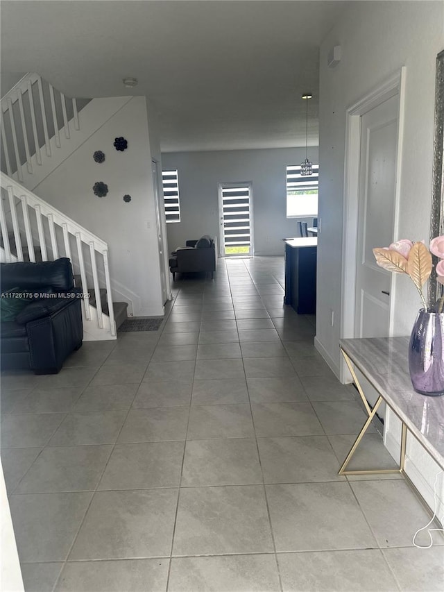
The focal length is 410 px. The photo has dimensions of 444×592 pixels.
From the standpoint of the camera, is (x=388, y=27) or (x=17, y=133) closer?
(x=388, y=27)

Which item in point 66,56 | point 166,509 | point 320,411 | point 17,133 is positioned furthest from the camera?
point 17,133

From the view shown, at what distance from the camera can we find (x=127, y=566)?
5.49 ft

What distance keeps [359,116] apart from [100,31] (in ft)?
6.91

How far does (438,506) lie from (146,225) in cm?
448

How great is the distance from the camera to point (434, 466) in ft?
6.12

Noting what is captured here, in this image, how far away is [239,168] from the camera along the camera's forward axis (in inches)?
423

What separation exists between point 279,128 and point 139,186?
3647 mm

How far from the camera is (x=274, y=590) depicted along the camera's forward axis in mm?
1540

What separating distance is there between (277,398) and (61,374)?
1.96m

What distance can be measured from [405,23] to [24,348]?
3.54m

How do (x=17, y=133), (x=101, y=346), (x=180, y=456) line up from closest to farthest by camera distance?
1. (x=180, y=456)
2. (x=101, y=346)
3. (x=17, y=133)

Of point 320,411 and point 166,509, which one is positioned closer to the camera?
point 166,509

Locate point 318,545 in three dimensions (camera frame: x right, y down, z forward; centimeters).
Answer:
(41, 106, 173)

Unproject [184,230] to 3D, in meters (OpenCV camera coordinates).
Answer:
(-1.01, -1.77, 11.05)

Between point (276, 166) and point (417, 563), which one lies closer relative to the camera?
point (417, 563)

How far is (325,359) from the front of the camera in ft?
12.3

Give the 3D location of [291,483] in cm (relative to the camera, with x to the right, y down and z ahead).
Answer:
(36, 98, 212)

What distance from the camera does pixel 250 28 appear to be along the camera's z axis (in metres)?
3.15

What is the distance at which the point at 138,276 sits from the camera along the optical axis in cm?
552

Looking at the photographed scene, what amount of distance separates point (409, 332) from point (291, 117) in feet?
18.2

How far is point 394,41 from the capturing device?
2129 millimetres

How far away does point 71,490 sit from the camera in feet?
6.98
